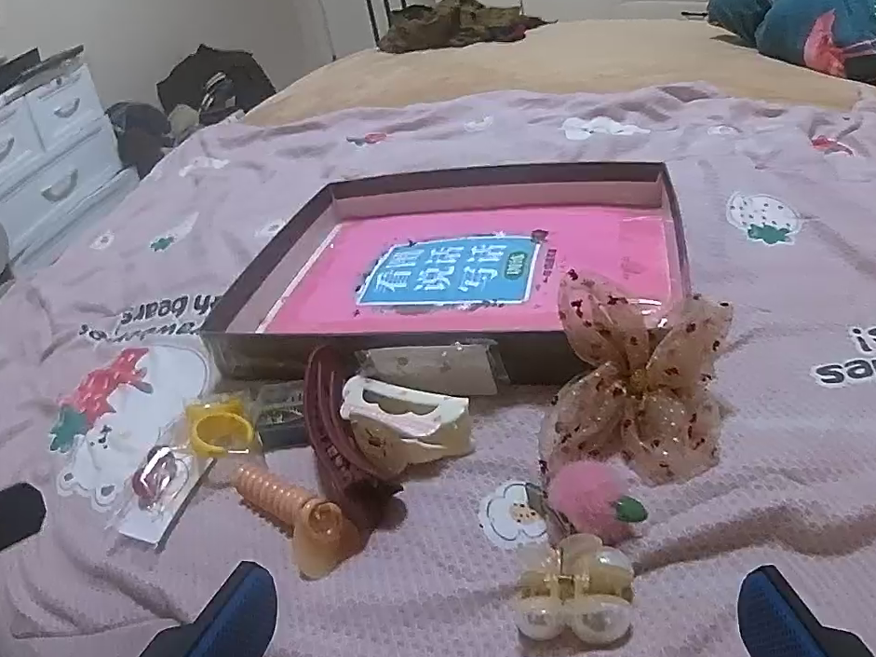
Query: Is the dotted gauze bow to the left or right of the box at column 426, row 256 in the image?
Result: right
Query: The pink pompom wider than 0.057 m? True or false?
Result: false
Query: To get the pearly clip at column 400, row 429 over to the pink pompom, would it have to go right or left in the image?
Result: right
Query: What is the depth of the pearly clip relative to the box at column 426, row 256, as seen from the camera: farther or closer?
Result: closer
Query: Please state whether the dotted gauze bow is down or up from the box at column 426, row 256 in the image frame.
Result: down
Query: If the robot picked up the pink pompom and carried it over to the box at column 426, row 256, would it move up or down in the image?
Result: up
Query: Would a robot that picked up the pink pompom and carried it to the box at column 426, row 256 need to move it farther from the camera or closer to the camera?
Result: farther
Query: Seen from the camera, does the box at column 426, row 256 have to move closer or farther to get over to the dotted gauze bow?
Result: closer
